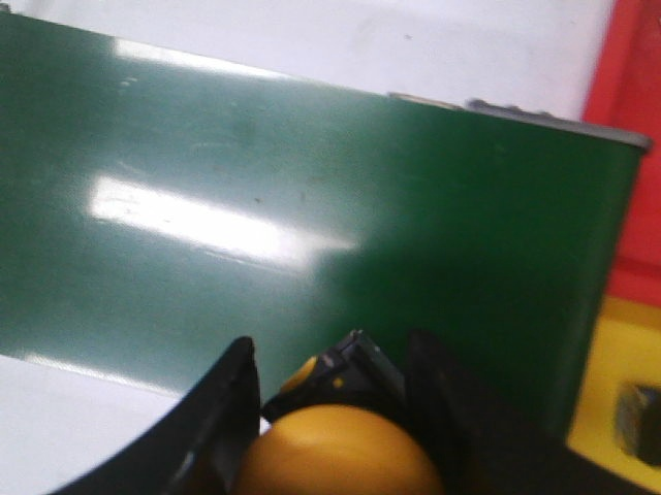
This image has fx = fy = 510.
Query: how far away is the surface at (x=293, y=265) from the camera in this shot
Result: approximately 21.5 centimetres
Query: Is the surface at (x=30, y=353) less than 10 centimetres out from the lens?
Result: no
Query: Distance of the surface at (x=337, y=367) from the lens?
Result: approximately 12.2 centimetres
